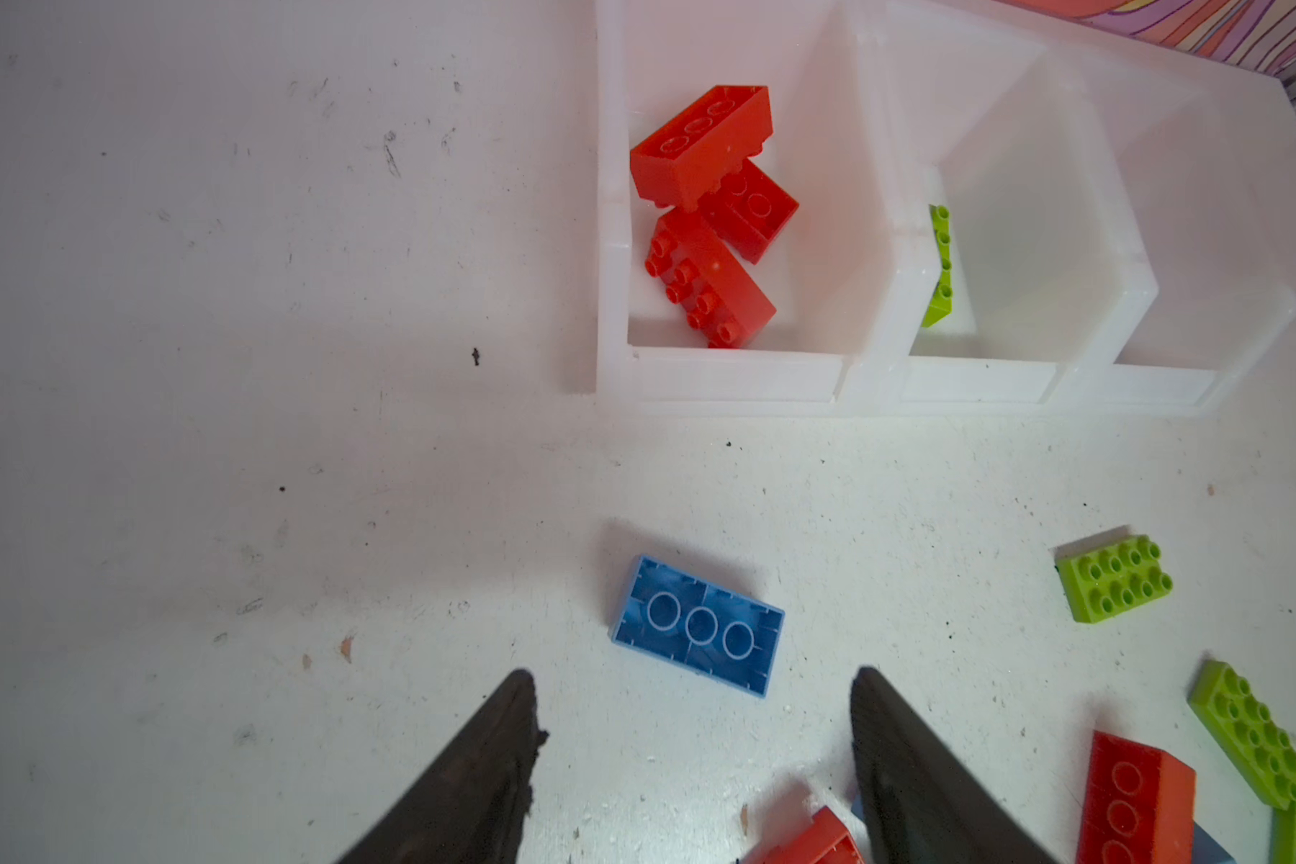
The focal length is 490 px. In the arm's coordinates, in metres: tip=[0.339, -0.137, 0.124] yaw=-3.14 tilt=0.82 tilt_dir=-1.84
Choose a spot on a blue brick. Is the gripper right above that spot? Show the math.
Blue brick: pixel (687, 622)
Spot straight below the gripper: (612, 648)
Error right in the picture ≈ 0.025 m
Error up in the picture ≈ 0.010 m
Picture right, in the arm's axes = (cos(yaw), sin(yaw)) = (cos(-3.14), sin(-3.14)) = (-1.000, -0.002)
Picture up, in the arm's axes = (-sin(yaw), cos(yaw)) = (0.002, -1.000)
Move = error right × picture right + error up × picture up = 0.025 × (-1.000, -0.002) + 0.010 × (0.002, -1.000) = (-0.025, -0.010) m
Target = tip + move = (0.339, -0.137) + (-0.025, -0.010) = (0.314, -0.147) m
Distance to move = √((-0.025)² + (-0.010)²) = 0.027 m
Lined up (within 0.02 m)? 0.027 ≥ 0.02, so no
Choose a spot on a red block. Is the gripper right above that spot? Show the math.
Red block: pixel (716, 133)
Spot straight below the gripper: (612, 648)
Error right in the picture ≈ 0.025 m
Error up in the picture ≈ 0.191 m
Picture right, in the arm's axes = (cos(yaw), sin(yaw)) = (cos(-3.14), sin(-3.14)) = (-1.000, -0.002)
Picture up, in the arm's axes = (-sin(yaw), cos(yaw)) = (0.002, -1.000)
Move = error right × picture right + error up × picture up = 0.025 × (-1.000, -0.002) + 0.191 × (0.002, -1.000) = (-0.025, -0.191) m
Target = tip + move = (0.339, -0.137) + (-0.025, -0.191) = (0.314, -0.328) m
Distance to move = √((-0.025)² + (-0.191)²) = 0.193 m
Lined up (within 0.02 m)? 0.193 ≥ 0.02, so no
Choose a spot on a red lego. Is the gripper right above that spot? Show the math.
Red lego: pixel (711, 286)
Spot straight below the gripper: (612, 648)
Error right in the picture ≈ 0.031 m
Error up in the picture ≈ 0.140 m
Picture right, in the arm's axes = (cos(yaw), sin(yaw)) = (cos(-3.14), sin(-3.14)) = (-1.000, -0.002)
Picture up, in the arm's axes = (-sin(yaw), cos(yaw)) = (0.002, -1.000)
Move = error right × picture right + error up × picture up = 0.031 × (-1.000, -0.002) + 0.140 × (0.002, -1.000) = (-0.031, -0.140) m
Target = tip + move = (0.339, -0.137) + (-0.031, -0.140) = (0.308, -0.277) m
Distance to move = √((-0.031)² + (-0.140)²) = 0.143 m
Lined up (within 0.02 m)? 0.143 ≥ 0.02, so no
